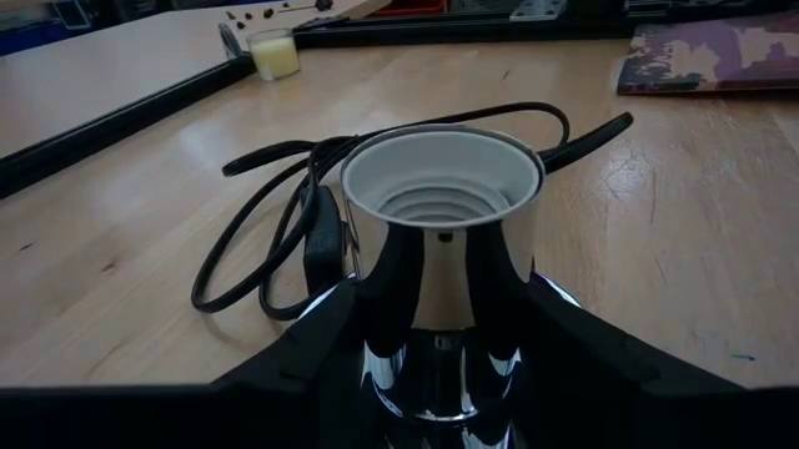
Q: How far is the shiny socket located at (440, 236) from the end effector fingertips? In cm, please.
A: 4.0 cm
